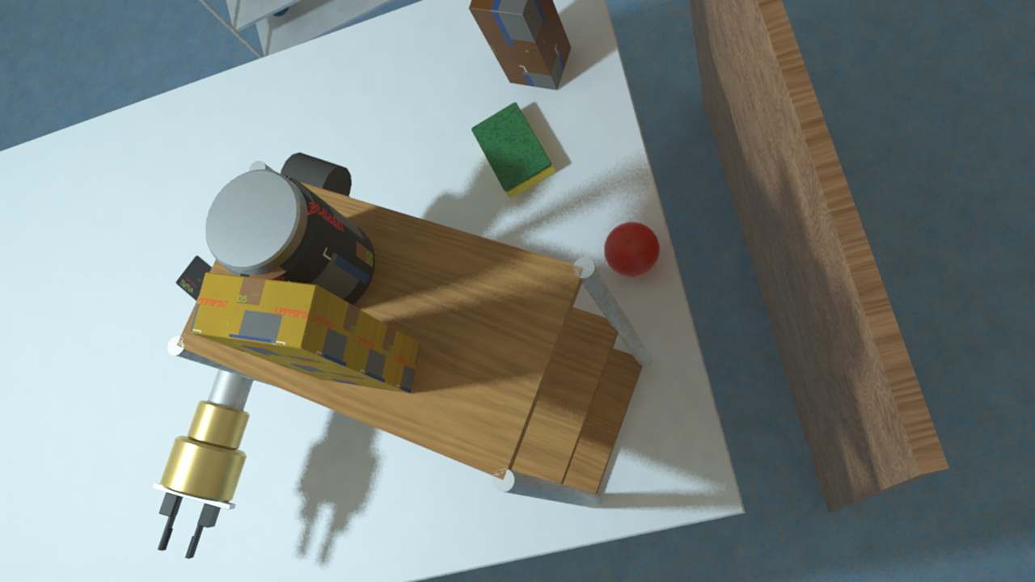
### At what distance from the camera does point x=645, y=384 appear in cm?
104.5

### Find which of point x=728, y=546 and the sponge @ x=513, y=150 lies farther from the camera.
point x=728, y=546

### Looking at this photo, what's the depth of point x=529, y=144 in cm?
114.9

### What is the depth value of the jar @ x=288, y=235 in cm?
62.3

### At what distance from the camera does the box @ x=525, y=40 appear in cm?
108.0

